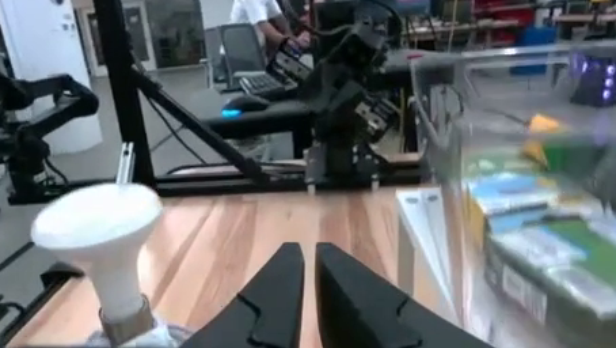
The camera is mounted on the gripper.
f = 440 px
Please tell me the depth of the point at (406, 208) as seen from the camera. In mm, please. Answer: 360 mm
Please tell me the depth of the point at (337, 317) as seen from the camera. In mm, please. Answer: 82 mm
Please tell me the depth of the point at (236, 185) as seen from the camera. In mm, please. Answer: 789 mm
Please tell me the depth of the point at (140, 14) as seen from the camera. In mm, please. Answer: 4475 mm
